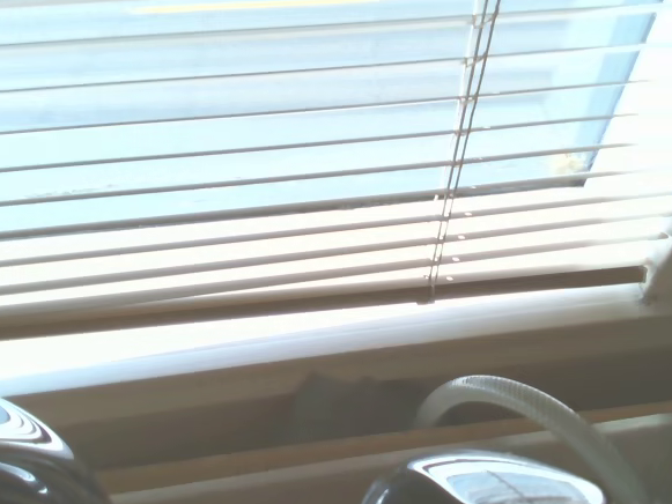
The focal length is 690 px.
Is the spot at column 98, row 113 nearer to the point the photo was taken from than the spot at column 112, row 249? yes
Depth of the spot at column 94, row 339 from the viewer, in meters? 0.462 m
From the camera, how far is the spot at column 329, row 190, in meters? 0.437 m
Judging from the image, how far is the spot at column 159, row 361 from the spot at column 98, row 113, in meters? 0.165 m
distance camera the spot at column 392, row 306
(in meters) 0.477 m
